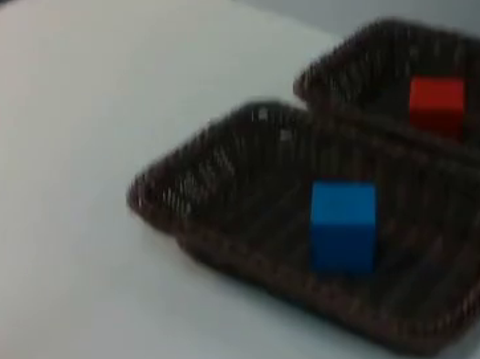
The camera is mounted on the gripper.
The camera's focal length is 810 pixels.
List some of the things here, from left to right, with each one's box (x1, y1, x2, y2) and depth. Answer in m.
blue cube: [310, 181, 377, 274]; 0.601 m
red cube: [410, 77, 467, 139]; 0.716 m

